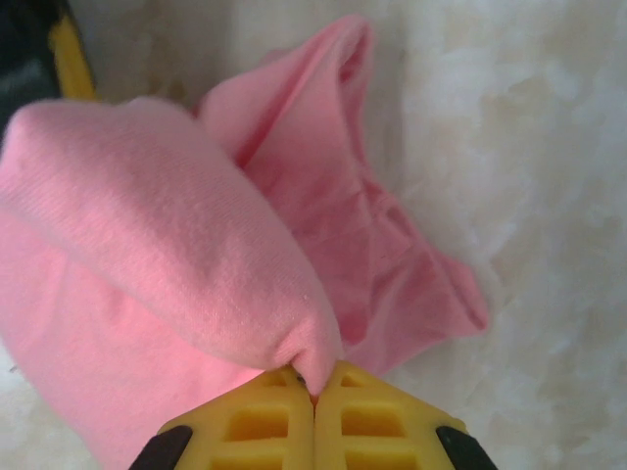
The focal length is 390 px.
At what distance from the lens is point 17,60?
0.10 meters

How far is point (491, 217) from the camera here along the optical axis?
21.7 cm

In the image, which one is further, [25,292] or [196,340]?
[25,292]

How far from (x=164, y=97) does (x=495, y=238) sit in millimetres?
190

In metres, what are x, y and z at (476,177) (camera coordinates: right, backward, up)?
(0.089, -0.211, 0.034)

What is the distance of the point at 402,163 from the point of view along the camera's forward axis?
0.20 m

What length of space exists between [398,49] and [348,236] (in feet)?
0.32

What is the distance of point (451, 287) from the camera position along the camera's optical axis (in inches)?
8.30

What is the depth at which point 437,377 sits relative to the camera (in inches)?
9.08

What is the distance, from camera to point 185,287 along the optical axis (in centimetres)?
7.0

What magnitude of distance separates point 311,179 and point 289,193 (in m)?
0.01

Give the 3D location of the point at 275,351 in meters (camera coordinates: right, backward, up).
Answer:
(-0.008, -0.078, -0.023)

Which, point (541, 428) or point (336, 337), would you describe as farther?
point (541, 428)

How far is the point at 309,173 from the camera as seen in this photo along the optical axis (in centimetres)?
18.3

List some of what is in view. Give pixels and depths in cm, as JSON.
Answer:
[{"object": "pink t-shirt", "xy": [197, 246], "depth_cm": 7.1}]

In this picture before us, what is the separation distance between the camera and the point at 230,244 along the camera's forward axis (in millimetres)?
74

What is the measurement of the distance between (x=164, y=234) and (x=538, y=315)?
0.782 ft

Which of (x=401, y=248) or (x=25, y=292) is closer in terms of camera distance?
(x=25, y=292)
